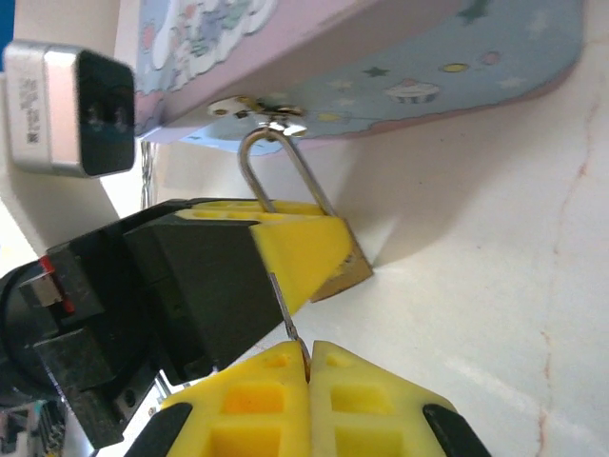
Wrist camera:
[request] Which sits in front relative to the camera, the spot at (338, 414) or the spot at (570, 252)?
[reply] The spot at (338, 414).
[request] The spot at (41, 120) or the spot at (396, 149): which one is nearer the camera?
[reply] The spot at (41, 120).
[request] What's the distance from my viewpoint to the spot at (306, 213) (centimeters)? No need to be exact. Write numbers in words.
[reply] Sixteen centimetres.
